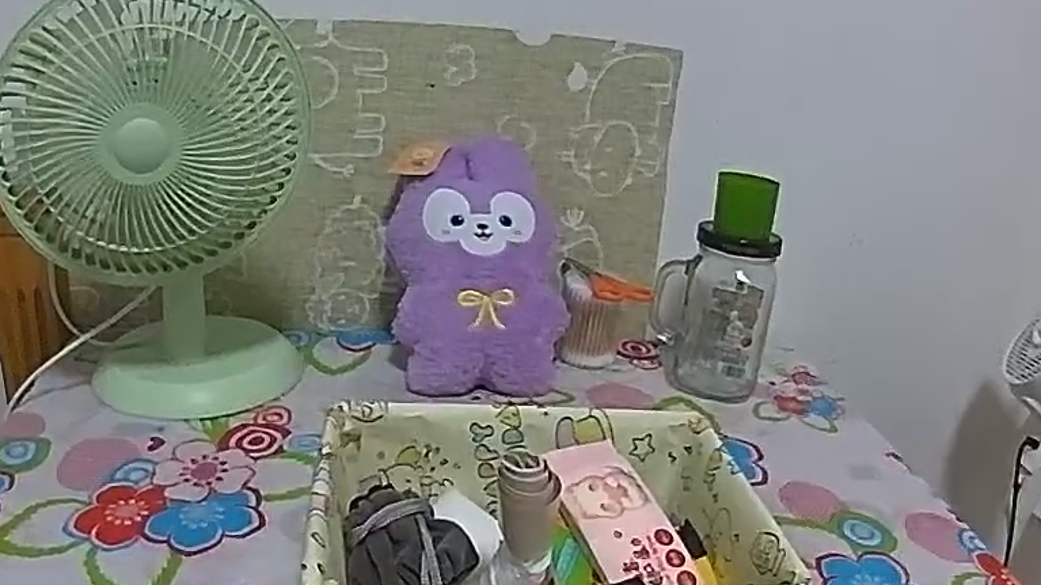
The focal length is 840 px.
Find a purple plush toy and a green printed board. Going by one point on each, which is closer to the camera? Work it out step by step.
Purple plush toy: at (478, 281), depth ≈ 64.8 cm
Green printed board: at (614, 118), depth ≈ 72.0 cm
Depths: 64.8 < 72.0
Answer: purple plush toy
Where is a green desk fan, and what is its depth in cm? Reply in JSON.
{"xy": [152, 173], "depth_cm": 48.4}
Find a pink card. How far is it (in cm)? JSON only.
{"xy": [627, 532], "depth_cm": 33.9}
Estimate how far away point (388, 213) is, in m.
0.743
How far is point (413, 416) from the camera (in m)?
0.416
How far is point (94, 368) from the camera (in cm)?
67.4
